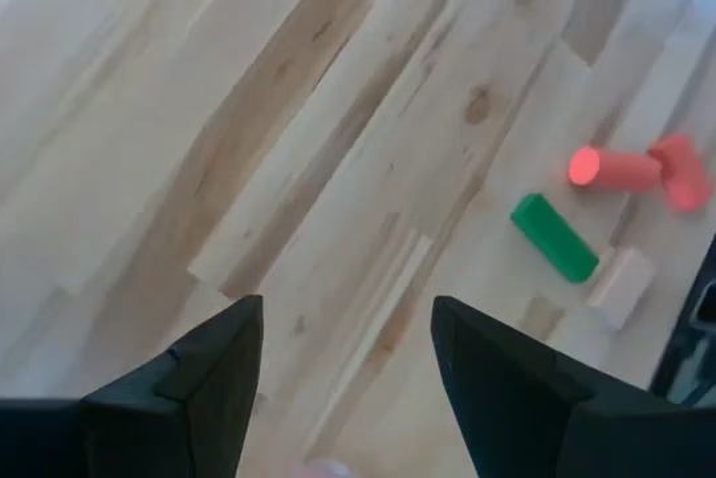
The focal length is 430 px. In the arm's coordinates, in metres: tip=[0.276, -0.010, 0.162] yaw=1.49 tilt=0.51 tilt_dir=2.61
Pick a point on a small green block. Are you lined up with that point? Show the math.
Small green block: pixel (535, 217)
Spot straight below the gripper: (268, 299)
Error right in the picture ≈ 0.199 m
Error up in the picture ≈ 0.060 m
Picture right, in the arm's axes = (cos(yaw), sin(yaw)) = (cos(1.49), sin(1.49)) = (0.081, 0.997)
Picture up, in the arm's axes = (-sin(yaw), cos(yaw)) = (-0.997, 0.081)
Move = error right · picture right + error up · picture up = 0.199 · (0.081, 0.997) + 0.060 · (-0.997, 0.081) = (-0.044, 0.203) m
Target = tip + move = (0.276, -0.010) + (-0.044, 0.203) = (0.232, 0.193) m
Distance to move = √((-0.044)² + 0.203²) = 0.208 m
Lined up (within 0.02 m)? 0.208 ≥ 0.02, so no
